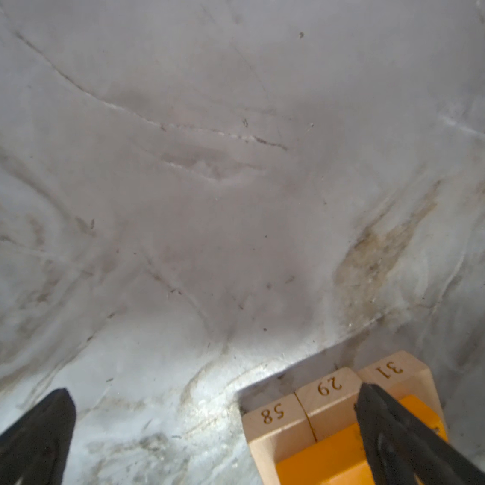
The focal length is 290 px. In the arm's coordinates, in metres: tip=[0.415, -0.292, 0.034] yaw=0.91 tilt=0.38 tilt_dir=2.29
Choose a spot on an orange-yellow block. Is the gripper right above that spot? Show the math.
Orange-yellow block: pixel (331, 462)
Going straight down, the gripper lands at: (210, 368)
Error right in the image ≈ 0.041 m
Error up in the image ≈ -0.022 m
Image right, in the arm's axes = (cos(yaw), sin(yaw)) = (cos(0.91), sin(0.91)) = (0.614, 0.790)
Image up, in the arm's axes = (-sin(yaw), cos(yaw)) = (-0.790, 0.614)
Move = error right × image right + error up × image up = 0.041 × (0.614, 0.790) + (-0.022) × (-0.790, 0.614) = (0.043, 0.019) m
New position = tip + move = (0.415, -0.292) + (0.043, 0.019) = (0.458, -0.273) m
Length of the move = √(0.043² + 0.019²) = 0.047 m
Lined up (within 0.02 m)? 0.047 ≥ 0.02, so no
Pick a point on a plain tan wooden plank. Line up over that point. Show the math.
Plain tan wooden plank: pixel (329, 395)
Going straight down, the gripper lands at: (210, 368)
Error right in the image ≈ 0.046 m
Error up in the image ≈ -0.006 m
Image right, in the arm's axes = (cos(yaw), sin(yaw)) = (cos(0.91), sin(0.91)) = (0.614, 0.790)
Image up, in the arm's axes = (-sin(yaw), cos(yaw)) = (-0.790, 0.614)
Move = error right × image right + error up × image up = 0.046 × (0.614, 0.790) + (-0.006) × (-0.790, 0.614) = (0.033, 0.033) m
New position = tip + move = (0.415, -0.292) + (0.033, 0.033) = (0.448, -0.259) m
Length of the move = √(0.033² + 0.033²) = 0.047 m
Lined up before moving (within 0.02 m)? 0.047 ≥ 0.02, so no
